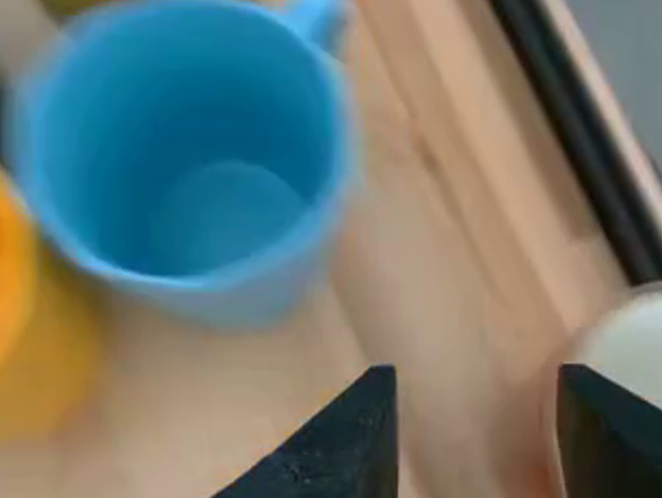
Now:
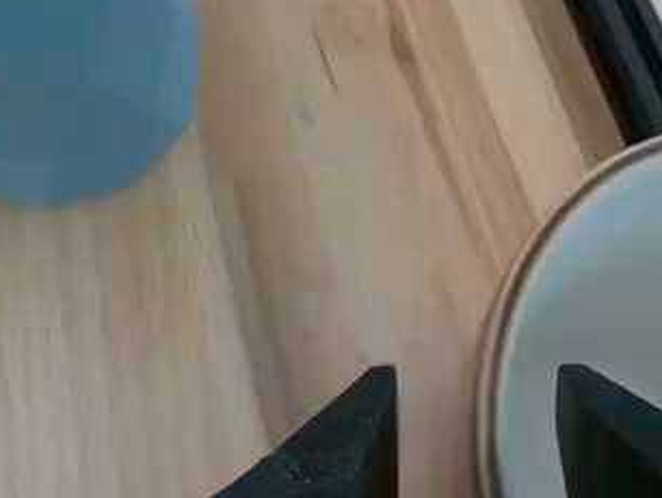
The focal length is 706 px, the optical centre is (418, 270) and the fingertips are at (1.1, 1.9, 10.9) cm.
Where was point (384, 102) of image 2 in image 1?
[427, 213]
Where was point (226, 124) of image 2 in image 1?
[339, 262]
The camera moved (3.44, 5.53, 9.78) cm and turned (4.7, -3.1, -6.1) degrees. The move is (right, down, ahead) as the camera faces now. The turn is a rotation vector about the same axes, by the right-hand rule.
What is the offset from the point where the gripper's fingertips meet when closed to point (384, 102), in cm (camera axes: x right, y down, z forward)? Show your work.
In image 1: (427, 213)
Lens distortion: small
Without the rotation = (427, 213) rotated by (-4.7, 3.1, 6.1) degrees = (468, 274)
Parallax in y = 274 - 102 = 172 px
Pixels from centre = 274 - 270 = 4 px
Depth = (focal length * move down - pixels from centre * move ahead) / parallax = (706 * 5.53 - 4 * 9.78) / 172 = (3904.18 - 39.12) / 172 = 3865.06 / 172 = 22.5 cm
Right of the camera = (x - centre x) * depth / focal length = (384 - 418) * 22.5 / 706 = -1.1 cm
Down from the camera = (y - centre y) * depth / focal length = (102 - 270) * 22.5 / 706 = -5.4 cm
From the fingertips = (right, down, depth) - fingertips = (-1.1, -5.4, 22.5) - (1.1, 1.9, 10.9) = (-2.2, -7.3, 11.6) cm
Between the fingers? no
